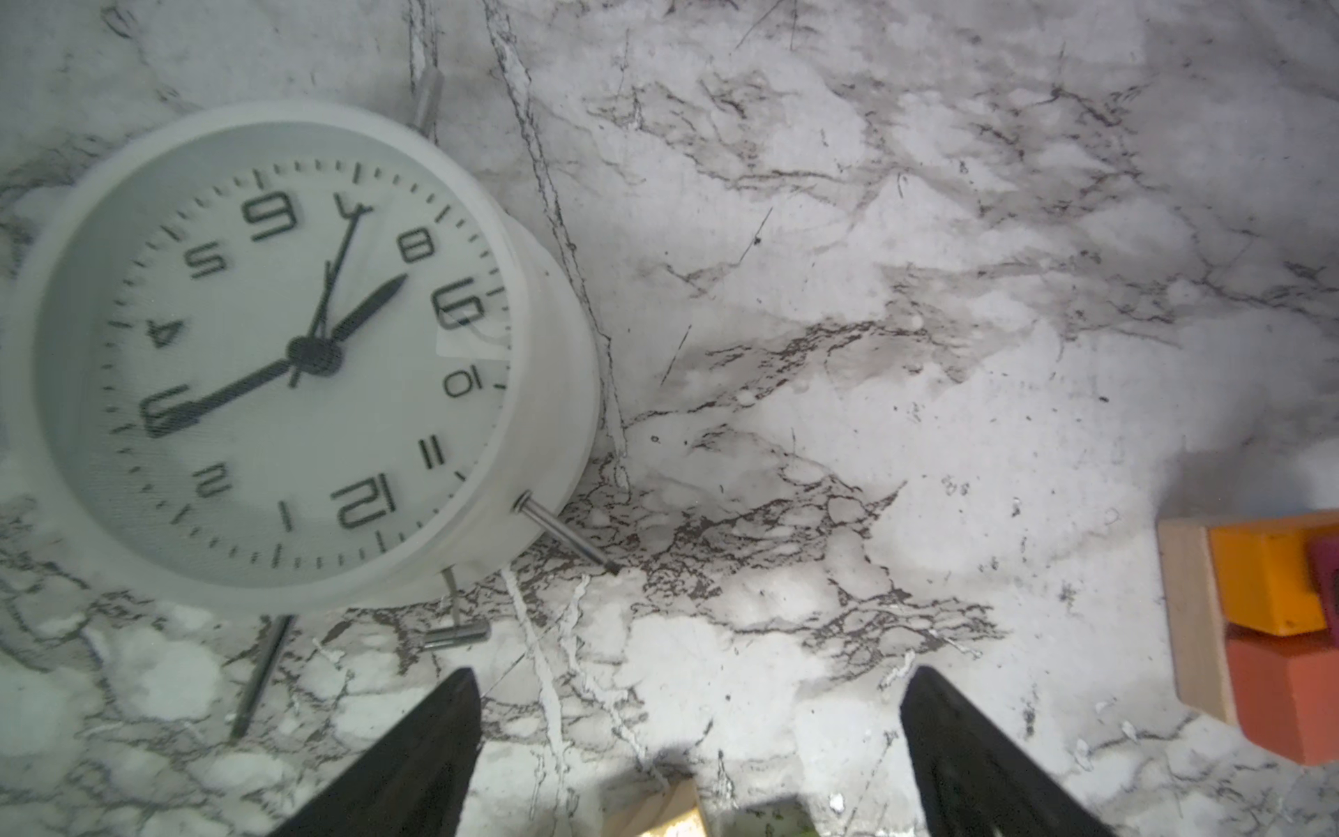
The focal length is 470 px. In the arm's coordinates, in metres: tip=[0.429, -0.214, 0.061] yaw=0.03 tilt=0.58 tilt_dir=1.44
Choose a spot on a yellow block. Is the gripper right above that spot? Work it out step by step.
Yellow block: pixel (1243, 565)
Where the gripper would land: (667, 620)
Gap right in the picture ≈ 0.176 m
Gap up in the picture ≈ 0.016 m
Picture right, in the arm's axes = (cos(yaw), sin(yaw)) = (cos(0.03), sin(0.03)) = (1.000, 0.030)
Picture up, in the arm's axes = (-sin(yaw), cos(yaw)) = (-0.030, 1.000)
Move = gap right · picture right + gap up · picture up = 0.176 · (1.000, 0.030) + 0.016 · (-0.030, 1.000) = (0.176, 0.021) m
New position = tip + move = (0.429, -0.214) + (0.176, 0.021) = (0.605, -0.193) m
Distance to move = √(0.176² + 0.021²) = 0.177 m
Lined up (within 0.02 m)? 0.177 ≥ 0.02, so no
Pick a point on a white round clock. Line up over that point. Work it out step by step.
White round clock: pixel (300, 350)
Where the gripper would land: (667, 620)
Gap right in the picture ≈ -0.082 m
Gap up in the picture ≈ 0.067 m
Picture right, in the arm's axes = (cos(yaw), sin(yaw)) = (cos(0.03), sin(0.03)) = (1.000, 0.030)
Picture up, in the arm's axes = (-sin(yaw), cos(yaw)) = (-0.030, 1.000)
Move = gap right · picture right + gap up · picture up = -0.082 · (1.000, 0.030) + 0.067 · (-0.030, 1.000) = (-0.084, 0.065) m
New position = tip + move = (0.429, -0.214) + (-0.084, 0.065) = (0.345, -0.149) m
Distance to move = √((-0.084)² + 0.065²) = 0.106 m
Lined up to begin with (within 0.02 m)? 0.106 ≥ 0.02, so no
